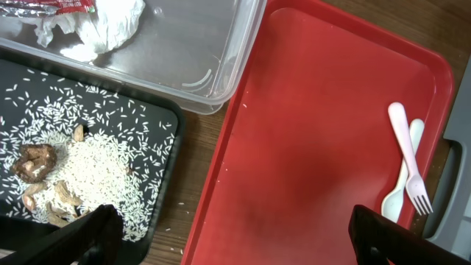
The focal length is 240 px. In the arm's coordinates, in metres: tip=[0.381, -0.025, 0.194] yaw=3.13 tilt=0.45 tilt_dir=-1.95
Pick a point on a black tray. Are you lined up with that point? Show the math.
Black tray: at (20, 231)
Spot straight below the gripper: (208, 153)
Error right in the image ≈ -0.203 m
Error up in the image ≈ -0.080 m
Image right, in the arm's axes = (cos(yaw), sin(yaw)) = (cos(3.13), sin(3.13)) = (-1.000, 0.012)
Image up, in the arm's axes = (-sin(yaw), cos(yaw)) = (-0.012, -1.000)
Move = error right · image right + error up · image up = -0.203 · (-1.000, 0.012) + (-0.080) · (-0.012, -1.000) = (0.204, 0.078) m
Goal = tip + move = (0.381, -0.025) + (0.204, 0.078) = (0.585, 0.053) m
Distance to move = √(0.204² + 0.078²) = 0.218 m
Lined up (within 0.02 m)? 0.218 ≥ 0.02, so no
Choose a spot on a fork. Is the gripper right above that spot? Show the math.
Fork: at (414, 185)
Spot straight below the gripper: (208, 153)
Error right in the image ≈ 0.286 m
Error up in the image ≈ -0.047 m
Image right, in the arm's axes = (cos(yaw), sin(yaw)) = (cos(3.13), sin(3.13)) = (-1.000, 0.012)
Image up, in the arm's axes = (-sin(yaw), cos(yaw)) = (-0.012, -1.000)
Move = error right · image right + error up · image up = 0.286 · (-1.000, 0.012) + (-0.047) · (-0.012, -1.000) = (-0.285, 0.050) m
Goal = tip + move = (0.381, -0.025) + (-0.285, 0.050) = (0.096, 0.025) m
Distance to move = √((-0.285)² + 0.050²) = 0.289 m
Lined up (within 0.02 m)? 0.289 ≥ 0.02, so no
